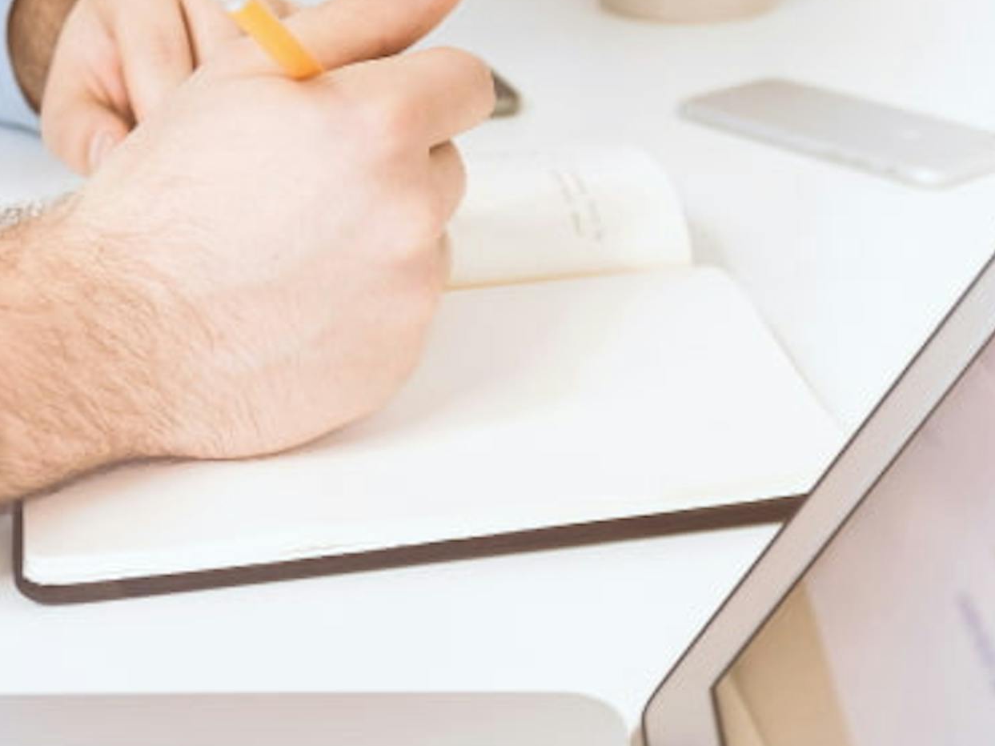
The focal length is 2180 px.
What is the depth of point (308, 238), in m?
0.55
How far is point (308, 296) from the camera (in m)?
0.55
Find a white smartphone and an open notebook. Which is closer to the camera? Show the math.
White smartphone: at (856, 130), depth ≈ 76.9 cm
Open notebook: at (493, 417), depth ≈ 56.3 cm
Comparison: 56.3 < 76.9
Answer: open notebook
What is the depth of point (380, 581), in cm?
51.5
